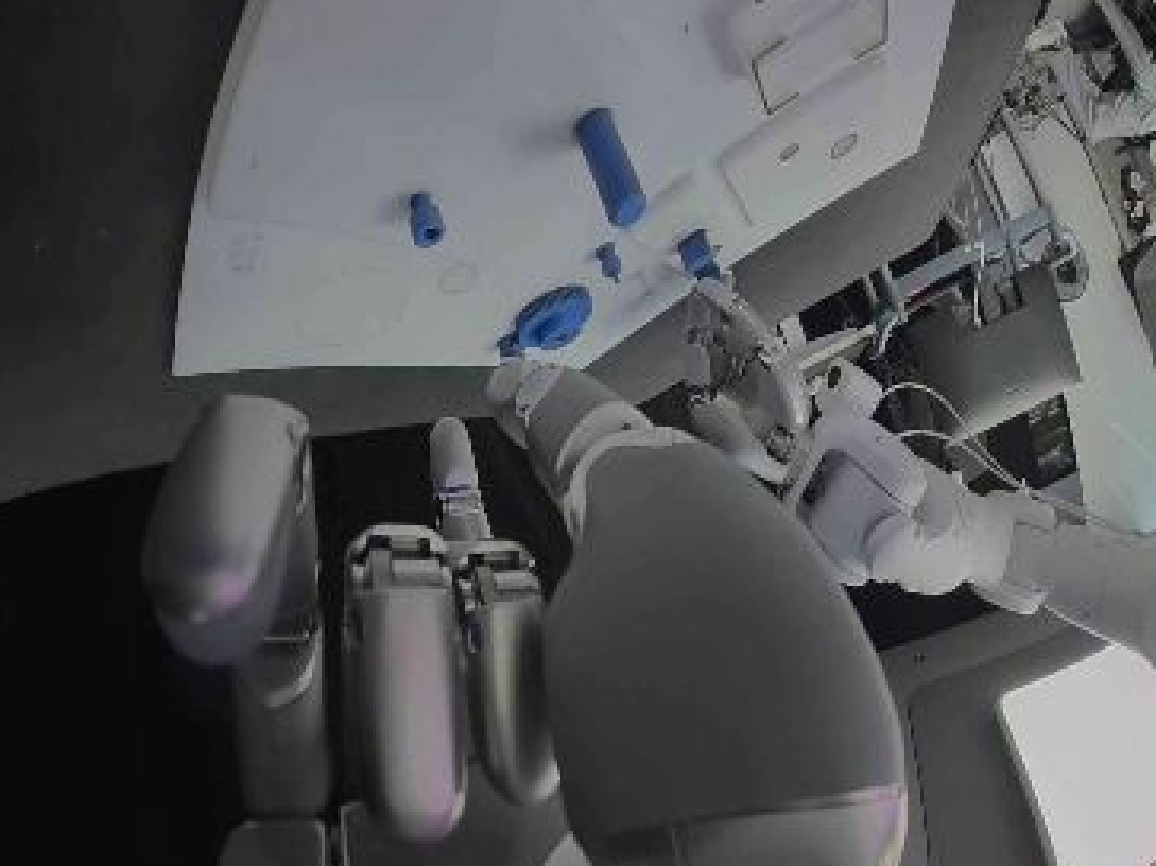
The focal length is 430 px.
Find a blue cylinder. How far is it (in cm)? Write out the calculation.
Location: (603, 151)
Endpoints: (588, 112), (633, 224)
Size in pixels = √((633 - 588)² + (224 - 112)²) = 121 px
True size ≈ 4.1 cm
Distance = focal length × true size / size in pixels = 430 × 4.1 / 121 = 14.6 cm
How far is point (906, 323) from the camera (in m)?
1.16
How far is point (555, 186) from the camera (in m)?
0.17
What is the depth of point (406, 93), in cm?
10.2
